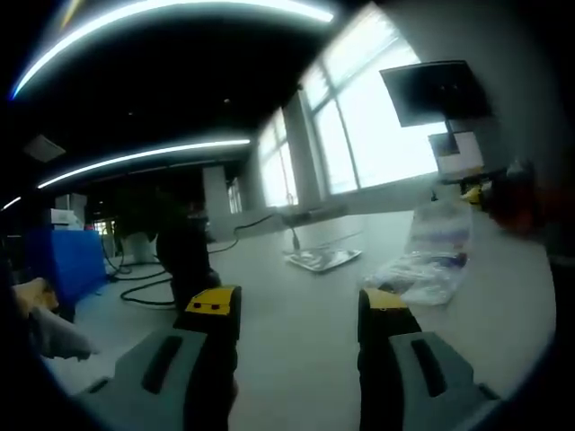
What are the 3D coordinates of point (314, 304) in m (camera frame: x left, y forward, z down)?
(-0.024, 0.201, 0.110)

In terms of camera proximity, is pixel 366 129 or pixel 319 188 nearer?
pixel 366 129

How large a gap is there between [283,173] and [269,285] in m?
3.151

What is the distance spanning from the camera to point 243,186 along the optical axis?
5.155 m

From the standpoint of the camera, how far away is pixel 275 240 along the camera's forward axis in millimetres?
776

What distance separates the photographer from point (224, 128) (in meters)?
3.361

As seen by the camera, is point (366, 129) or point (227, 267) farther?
point (366, 129)

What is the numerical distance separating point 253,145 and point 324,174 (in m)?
2.712

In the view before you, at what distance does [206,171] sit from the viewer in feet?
15.837

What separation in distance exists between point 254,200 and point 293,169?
2.397 metres

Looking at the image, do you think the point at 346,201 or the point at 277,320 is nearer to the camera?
the point at 277,320

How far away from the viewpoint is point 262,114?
3.260 metres

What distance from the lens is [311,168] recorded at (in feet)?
8.004

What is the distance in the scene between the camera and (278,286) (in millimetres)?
275

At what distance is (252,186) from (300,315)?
5.146 metres

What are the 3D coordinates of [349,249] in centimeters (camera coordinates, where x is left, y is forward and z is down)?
(-12.7, 41.5, 8.9)

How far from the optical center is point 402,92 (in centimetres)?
73.8

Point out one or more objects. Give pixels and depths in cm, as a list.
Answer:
- tabletop [296, 278]: 29.8 cm
- plastic packet [422, 262]: 22.5 cm
